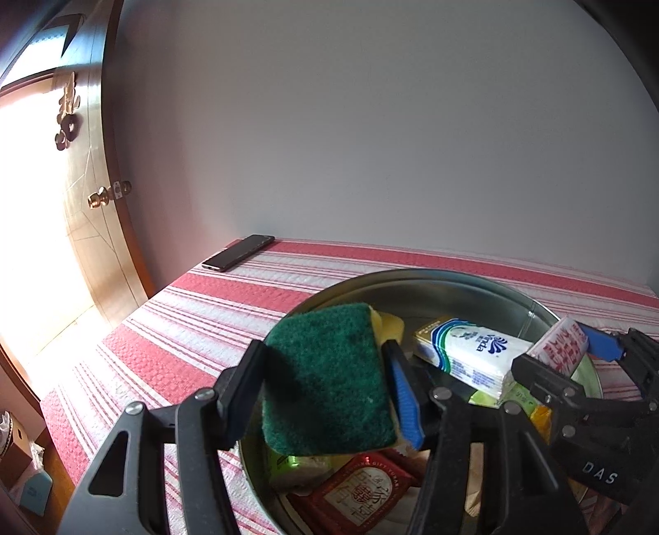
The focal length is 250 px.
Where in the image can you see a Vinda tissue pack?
(474,354)

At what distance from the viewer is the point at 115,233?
1.815ft

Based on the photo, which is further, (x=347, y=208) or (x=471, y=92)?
(x=347, y=208)

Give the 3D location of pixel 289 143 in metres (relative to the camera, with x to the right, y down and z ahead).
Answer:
(-0.054, -0.221, 0.366)

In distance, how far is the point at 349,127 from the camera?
32.7 centimetres

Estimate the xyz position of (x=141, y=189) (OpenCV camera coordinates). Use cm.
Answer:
(-49.2, -24.5, 52.3)

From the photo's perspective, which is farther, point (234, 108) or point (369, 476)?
point (234, 108)

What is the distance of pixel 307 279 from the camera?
0.31 m

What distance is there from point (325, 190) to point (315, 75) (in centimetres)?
19.5

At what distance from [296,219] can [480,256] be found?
310 millimetres

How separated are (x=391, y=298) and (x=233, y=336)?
0.15m

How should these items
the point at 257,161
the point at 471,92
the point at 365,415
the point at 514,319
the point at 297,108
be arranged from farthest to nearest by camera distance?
1. the point at 257,161
2. the point at 297,108
3. the point at 471,92
4. the point at 514,319
5. the point at 365,415

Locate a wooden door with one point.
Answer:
(94, 197)

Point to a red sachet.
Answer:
[362, 494]

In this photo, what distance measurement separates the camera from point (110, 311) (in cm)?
59.3

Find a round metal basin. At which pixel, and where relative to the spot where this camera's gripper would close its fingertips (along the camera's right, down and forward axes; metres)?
(453, 280), offset (0.107, -0.034, 0.056)

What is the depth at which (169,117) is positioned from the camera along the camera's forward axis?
15.62 inches

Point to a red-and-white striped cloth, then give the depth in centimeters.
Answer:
(197, 329), 23.5 centimeters

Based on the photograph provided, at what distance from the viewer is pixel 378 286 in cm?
19.2

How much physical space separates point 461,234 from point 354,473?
1.199 ft

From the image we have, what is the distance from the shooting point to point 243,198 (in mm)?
444

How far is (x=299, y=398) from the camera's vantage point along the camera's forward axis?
0.09m

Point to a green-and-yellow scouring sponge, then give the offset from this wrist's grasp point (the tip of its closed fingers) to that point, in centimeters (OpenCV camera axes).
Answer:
(328, 382), offset (0.2, 0.3, -4.3)
